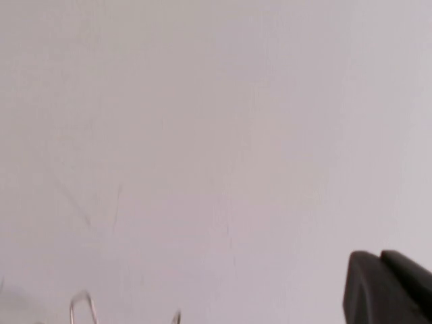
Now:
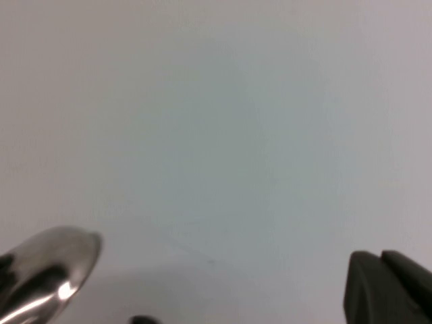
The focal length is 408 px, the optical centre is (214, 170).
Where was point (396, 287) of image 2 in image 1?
on the gripper
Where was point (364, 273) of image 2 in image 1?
on the gripper
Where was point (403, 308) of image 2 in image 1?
on the gripper
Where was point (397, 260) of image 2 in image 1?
on the gripper
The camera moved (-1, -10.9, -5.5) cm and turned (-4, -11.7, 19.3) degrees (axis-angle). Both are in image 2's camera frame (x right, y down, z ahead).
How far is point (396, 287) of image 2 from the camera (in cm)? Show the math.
Match in image 1: it moves with the camera, so can't triangulate
Depth ≈ 9.3 cm
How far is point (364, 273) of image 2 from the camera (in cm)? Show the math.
Match in image 1: it moves with the camera, so can't triangulate
Depth ≈ 10.2 cm
